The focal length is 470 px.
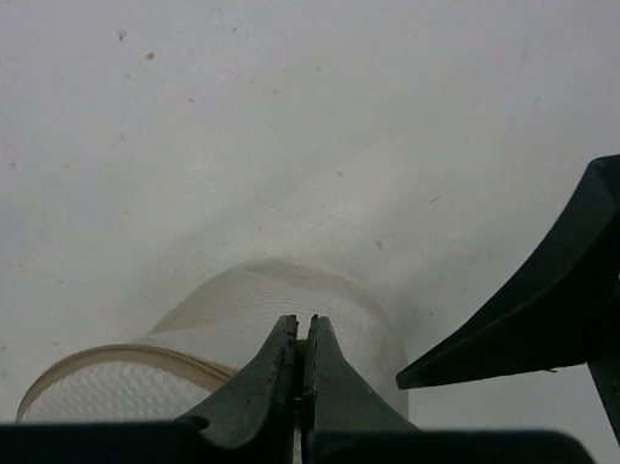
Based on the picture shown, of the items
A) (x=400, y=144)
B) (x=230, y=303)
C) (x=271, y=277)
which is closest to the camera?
(x=230, y=303)

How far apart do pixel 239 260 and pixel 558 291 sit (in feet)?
0.809

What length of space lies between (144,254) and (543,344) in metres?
0.270

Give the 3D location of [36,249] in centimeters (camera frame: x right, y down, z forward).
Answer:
(-18.8, 1.2, 33.4)

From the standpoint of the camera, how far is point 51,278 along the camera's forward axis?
33.1 cm

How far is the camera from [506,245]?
0.390m

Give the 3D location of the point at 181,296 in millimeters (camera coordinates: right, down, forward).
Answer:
(-91, 46, 341)

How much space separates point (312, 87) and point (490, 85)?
0.544ft

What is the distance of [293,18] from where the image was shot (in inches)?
15.97

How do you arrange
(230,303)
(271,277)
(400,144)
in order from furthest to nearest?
(400,144) > (271,277) > (230,303)

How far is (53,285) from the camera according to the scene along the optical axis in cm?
33.0

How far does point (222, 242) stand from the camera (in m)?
0.354

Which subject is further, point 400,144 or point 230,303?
point 400,144

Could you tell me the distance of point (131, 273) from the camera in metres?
0.340

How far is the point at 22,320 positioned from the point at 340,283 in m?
0.219

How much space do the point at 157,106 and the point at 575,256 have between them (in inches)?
12.74

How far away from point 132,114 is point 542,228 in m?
0.349

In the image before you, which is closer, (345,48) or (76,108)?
(76,108)

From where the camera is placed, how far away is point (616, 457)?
364 mm

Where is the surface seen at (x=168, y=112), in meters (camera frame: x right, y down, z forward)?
(-0.108, -0.091, 0.370)

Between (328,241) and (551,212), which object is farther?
(551,212)

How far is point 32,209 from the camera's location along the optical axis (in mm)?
339

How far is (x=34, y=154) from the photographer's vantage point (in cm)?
34.8
